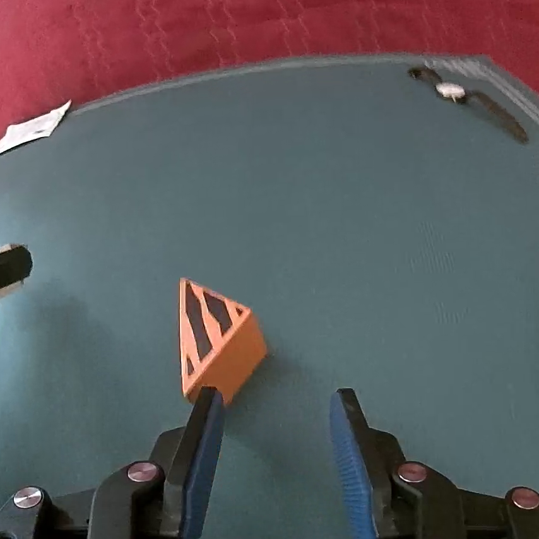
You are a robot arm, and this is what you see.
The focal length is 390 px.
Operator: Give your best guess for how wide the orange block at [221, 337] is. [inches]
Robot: 1.3 inches
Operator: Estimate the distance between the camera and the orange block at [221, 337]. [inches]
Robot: 5.7 inches
